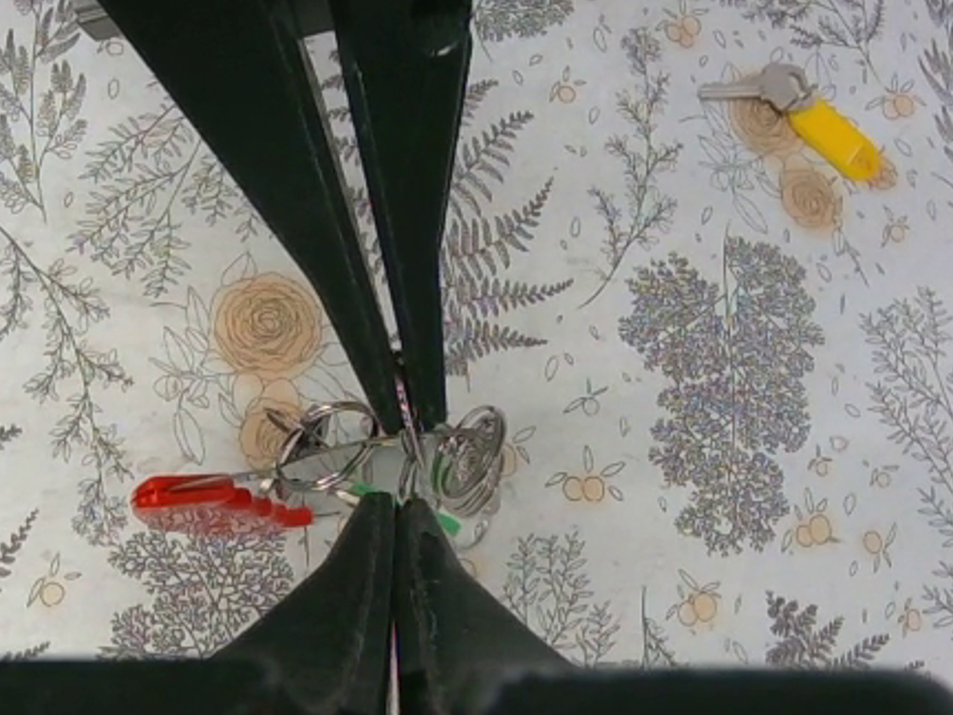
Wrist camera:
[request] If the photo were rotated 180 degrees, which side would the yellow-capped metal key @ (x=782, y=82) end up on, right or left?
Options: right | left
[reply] left
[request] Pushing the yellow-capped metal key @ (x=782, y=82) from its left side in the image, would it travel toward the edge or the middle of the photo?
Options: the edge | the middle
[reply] the edge
